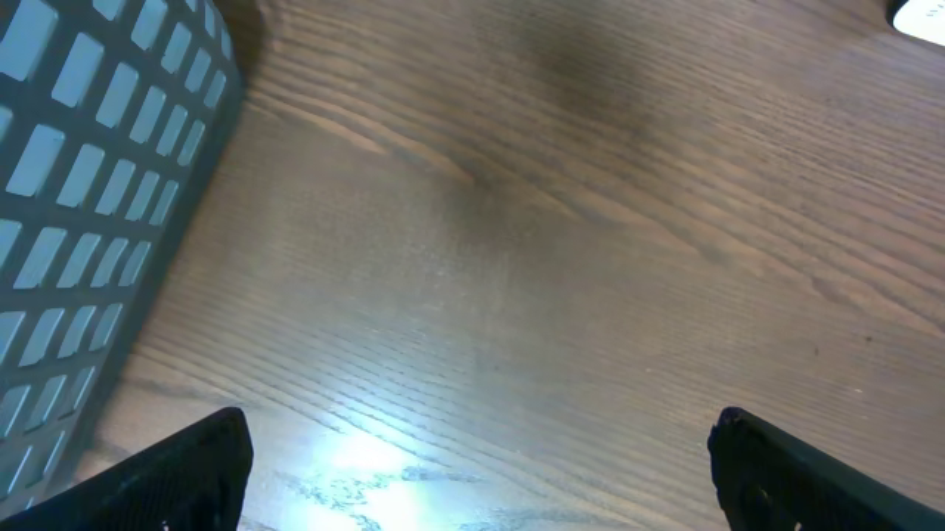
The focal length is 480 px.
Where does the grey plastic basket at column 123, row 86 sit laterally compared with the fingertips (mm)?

left by 147

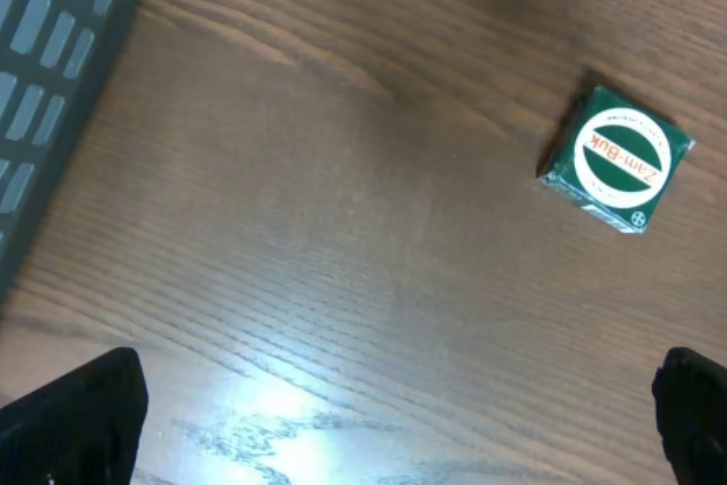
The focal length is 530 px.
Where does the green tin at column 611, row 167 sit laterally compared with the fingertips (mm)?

right by 121

